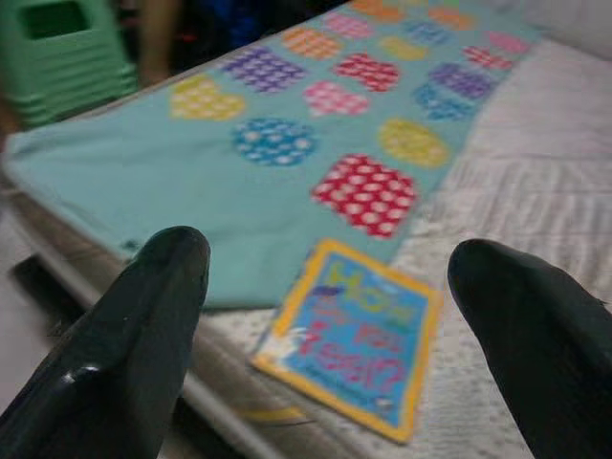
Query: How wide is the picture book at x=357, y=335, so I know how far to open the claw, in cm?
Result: 16.9 cm wide.
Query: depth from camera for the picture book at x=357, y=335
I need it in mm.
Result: 428 mm.
